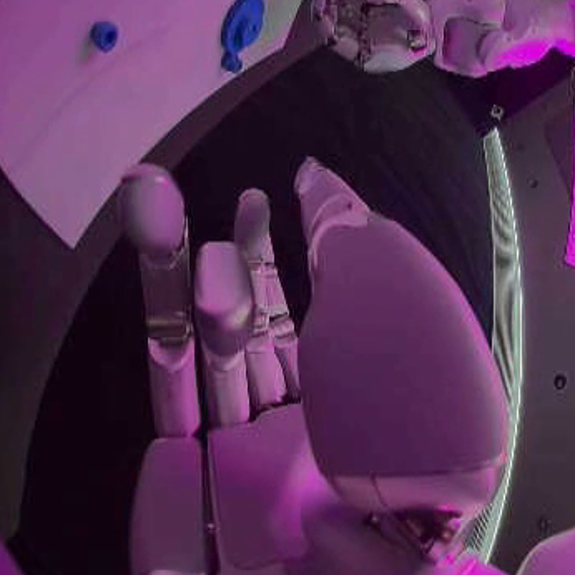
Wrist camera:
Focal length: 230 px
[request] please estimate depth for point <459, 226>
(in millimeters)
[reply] 1177 mm.
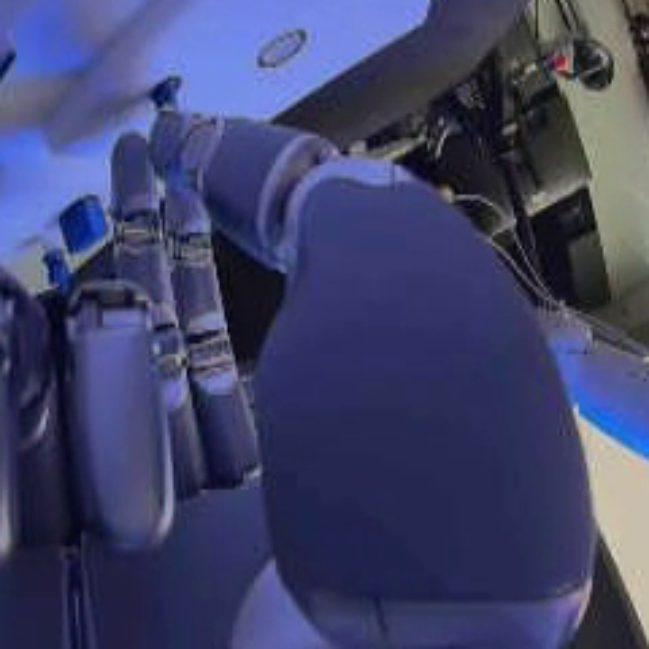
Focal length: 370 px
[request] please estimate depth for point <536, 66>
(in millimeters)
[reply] 1117 mm.
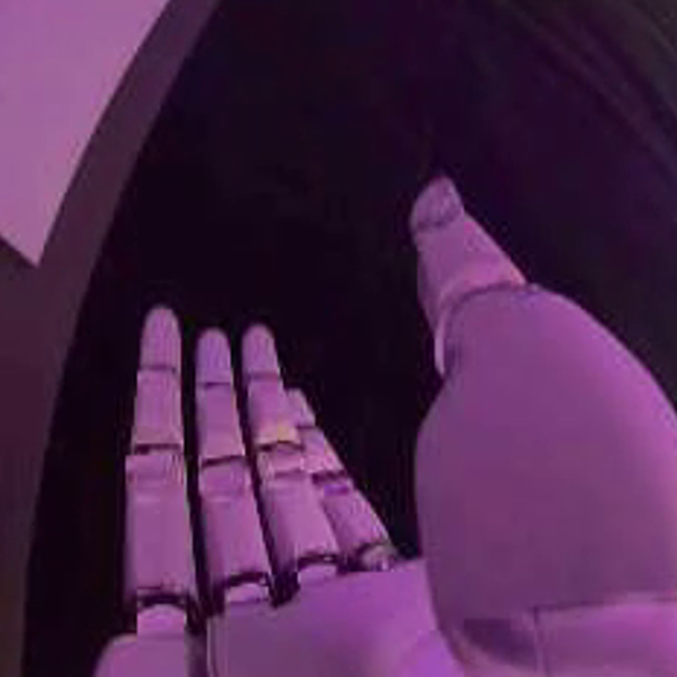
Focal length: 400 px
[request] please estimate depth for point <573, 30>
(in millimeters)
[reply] 877 mm.
